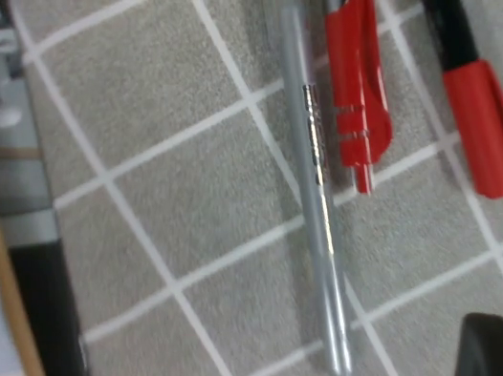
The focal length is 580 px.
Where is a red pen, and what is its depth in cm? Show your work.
Pixel: (360, 99)
Opposite edges: (334, 98), (384, 92)
Apparent span = sqrt((384 - 334)**2 + (98 - 92)**2) = 50 px
Actual span ~ 1.5 cm
Depth = focal length * actual span / apparent span = 580 * 1.5 / 50 = 17.4 cm
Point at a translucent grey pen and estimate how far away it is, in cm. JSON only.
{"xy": [285, 14], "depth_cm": 16.9}
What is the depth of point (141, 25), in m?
0.167
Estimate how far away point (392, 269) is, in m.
0.186
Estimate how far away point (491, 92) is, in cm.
17.0
